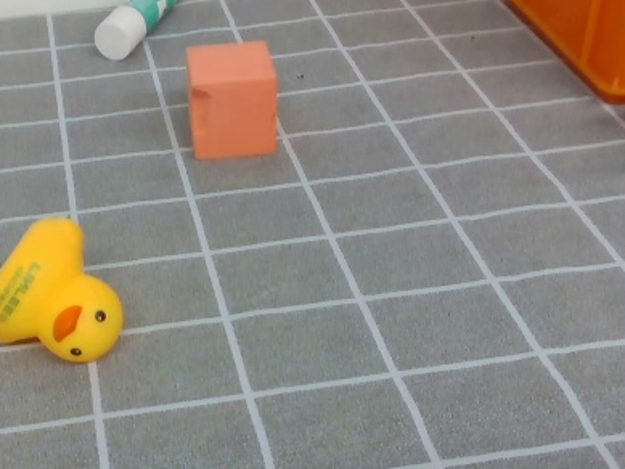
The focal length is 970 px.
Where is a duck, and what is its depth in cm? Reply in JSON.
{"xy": [40, 297], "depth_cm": 31.5}
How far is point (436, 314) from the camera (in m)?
0.34
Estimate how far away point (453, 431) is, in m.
0.30
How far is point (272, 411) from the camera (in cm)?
31.2
